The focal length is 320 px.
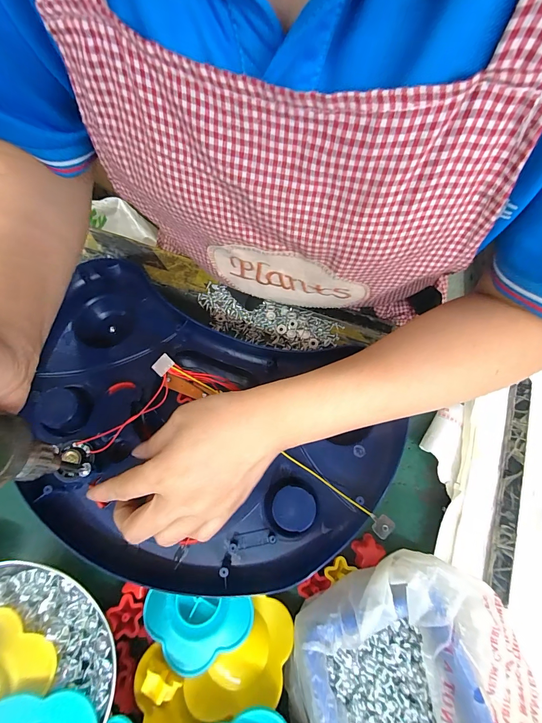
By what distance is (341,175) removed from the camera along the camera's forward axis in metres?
0.156

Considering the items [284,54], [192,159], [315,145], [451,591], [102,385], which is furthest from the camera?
[102,385]

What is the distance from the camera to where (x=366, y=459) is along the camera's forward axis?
26.6 cm

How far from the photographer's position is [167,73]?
0.487ft

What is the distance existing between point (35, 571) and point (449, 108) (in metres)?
0.355

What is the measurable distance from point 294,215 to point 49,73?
17.6cm

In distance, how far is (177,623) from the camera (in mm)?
231

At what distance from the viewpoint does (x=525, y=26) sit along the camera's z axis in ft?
0.349

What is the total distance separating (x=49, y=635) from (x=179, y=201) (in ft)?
0.946

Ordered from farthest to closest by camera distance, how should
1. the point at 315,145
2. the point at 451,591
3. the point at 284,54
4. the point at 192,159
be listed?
1. the point at 451,591
2. the point at 192,159
3. the point at 315,145
4. the point at 284,54

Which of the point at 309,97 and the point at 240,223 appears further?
the point at 240,223

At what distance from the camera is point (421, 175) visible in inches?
5.82

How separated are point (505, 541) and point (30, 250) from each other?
42.3cm

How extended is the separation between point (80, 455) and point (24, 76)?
251 millimetres

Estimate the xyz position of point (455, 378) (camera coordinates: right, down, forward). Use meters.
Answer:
(0.121, 0.011, 0.210)

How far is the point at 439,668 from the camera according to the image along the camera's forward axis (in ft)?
0.659

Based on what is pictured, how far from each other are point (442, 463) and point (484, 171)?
0.234 metres

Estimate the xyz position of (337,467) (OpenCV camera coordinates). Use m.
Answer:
(0.055, 0.088, 0.265)

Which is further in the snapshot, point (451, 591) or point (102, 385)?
point (102, 385)

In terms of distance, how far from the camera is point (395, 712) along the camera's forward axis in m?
0.209

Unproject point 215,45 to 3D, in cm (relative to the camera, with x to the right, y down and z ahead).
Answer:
(-2.5, -14.3, 14.5)

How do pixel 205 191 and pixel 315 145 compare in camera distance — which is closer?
pixel 315 145

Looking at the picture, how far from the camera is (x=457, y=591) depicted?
0.661 feet
